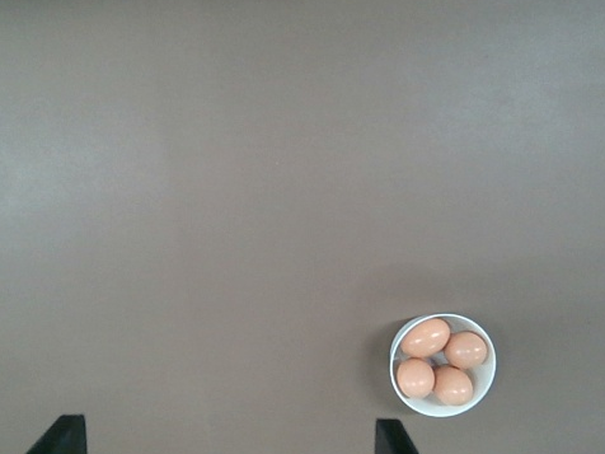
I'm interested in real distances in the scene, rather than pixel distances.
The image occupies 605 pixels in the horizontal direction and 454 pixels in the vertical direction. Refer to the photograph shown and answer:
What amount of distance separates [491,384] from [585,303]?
14.6cm

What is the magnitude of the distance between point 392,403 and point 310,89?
381 millimetres

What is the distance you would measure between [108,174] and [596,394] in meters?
0.64

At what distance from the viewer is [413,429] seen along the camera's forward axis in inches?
23.37

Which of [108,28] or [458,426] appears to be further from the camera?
[458,426]

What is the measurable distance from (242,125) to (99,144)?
0.538 feet

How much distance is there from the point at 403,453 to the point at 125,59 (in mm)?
538

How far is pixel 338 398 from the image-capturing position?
0.59 m

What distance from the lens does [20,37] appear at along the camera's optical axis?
0.54 m

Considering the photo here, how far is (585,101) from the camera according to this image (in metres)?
0.58

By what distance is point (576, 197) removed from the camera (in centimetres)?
59.1

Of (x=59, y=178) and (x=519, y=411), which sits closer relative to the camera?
(x=59, y=178)

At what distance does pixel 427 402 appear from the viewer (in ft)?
1.81

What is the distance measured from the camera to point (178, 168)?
0.56 m

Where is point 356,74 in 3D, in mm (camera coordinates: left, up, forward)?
(-59, 171, 565)

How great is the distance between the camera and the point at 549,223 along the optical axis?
0.59 meters

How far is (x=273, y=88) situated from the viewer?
0.56 metres

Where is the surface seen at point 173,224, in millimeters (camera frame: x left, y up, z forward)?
(150, 3, 561)

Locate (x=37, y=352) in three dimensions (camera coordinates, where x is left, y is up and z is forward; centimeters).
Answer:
(31.7, -15.1, 55.9)

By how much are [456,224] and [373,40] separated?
0.23 metres
